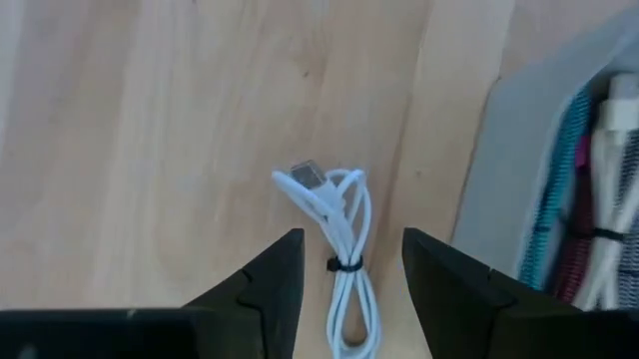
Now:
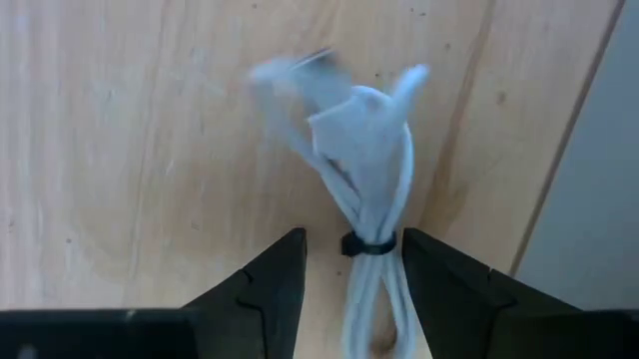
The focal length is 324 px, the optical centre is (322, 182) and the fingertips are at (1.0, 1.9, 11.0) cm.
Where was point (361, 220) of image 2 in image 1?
[339, 249]
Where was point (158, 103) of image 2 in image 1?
[210, 185]
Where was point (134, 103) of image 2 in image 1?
[197, 186]
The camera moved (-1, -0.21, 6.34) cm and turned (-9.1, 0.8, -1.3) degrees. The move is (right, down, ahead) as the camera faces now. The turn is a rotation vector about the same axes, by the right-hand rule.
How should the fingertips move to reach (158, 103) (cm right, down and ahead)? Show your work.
Match in image 1: (210, 185)
Lens distortion: small
Without the rotation = (210, 185) rotated by (9.1, -0.8, 1.3) degrees = (204, 130)
Disparity in x = 204 - 158 = 46 px
Pixels from centre = 204 - 322 = -118 px
Depth = (focal length * move right - pixels from centre * move ahead) / disparity = (324 * (-1) - (-118) * 6.34) / 46 = (-324 - (-748.12)) / 46 = 424.12 / 46 = 9.2 cm
Right of the camera = (x - centre x) * depth / focal length = (158 - 322) * 9.2 / 324 = -4.7 cm
Down from the camera = (y - centre y) * depth / focal length = (103 - 182) * 9.2 / 324 = -2.2 cm
From the fingertips = (right, down, depth) - fingertips = (-4.7, -2.2, 9.2) - (1.0, 1.9, 11.0) = (-5.7, -4.1, -1.8) cm
Is that point where the fingertips would close? no
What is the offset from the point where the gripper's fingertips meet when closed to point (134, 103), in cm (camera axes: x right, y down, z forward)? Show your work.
Match in image 1: (197, 186)
Lens distortion: small
Without the rotation = (197, 186) rotated by (9.1, -0.8, 1.3) degrees = (191, 131)
Disparity in x = 191 - 134 = 57 px
Pixels from centre = 191 - 322 = -131 px
Depth = (focal length * move right - pixels from centre * move ahead) / disparity = (324 * (-1) - (-131) * 6.34) / 57 = (-324 - (-830.54)) / 57 = 506.54 / 57 = 8.9 cm
Right of the camera = (x - centre x) * depth / focal length = (134 - 322) * 8.9 / 324 = -5.2 cm
Down from the camera = (y - centre y) * depth / focal length = (103 - 182) * 8.9 / 324 = -2.2 cm
From the fingertips = (right, down, depth) - fingertips = (-5.2, -2.2, 8.9) - (1.0, 1.9, 11.0) = (-6.2, -4.1, -2.1) cm
Is that point where the fingertips would close? no
